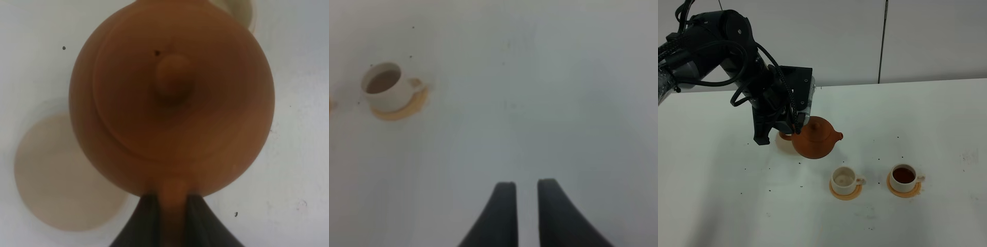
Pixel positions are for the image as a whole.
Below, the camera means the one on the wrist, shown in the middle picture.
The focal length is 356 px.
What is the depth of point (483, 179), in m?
0.395
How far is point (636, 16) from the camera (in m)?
0.531
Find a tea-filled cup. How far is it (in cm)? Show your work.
Location: (386, 86)
Opposite edges: (370, 68), (407, 104)
Size in pixels = √((407 - 370)² + (104 - 68)²) = 52 px
Actual size ≈ 6.6 cm
Distance = focal length × actual size / size in pixels = 356 × 6.6 / 52 = 45.2 cm
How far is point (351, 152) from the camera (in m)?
0.441
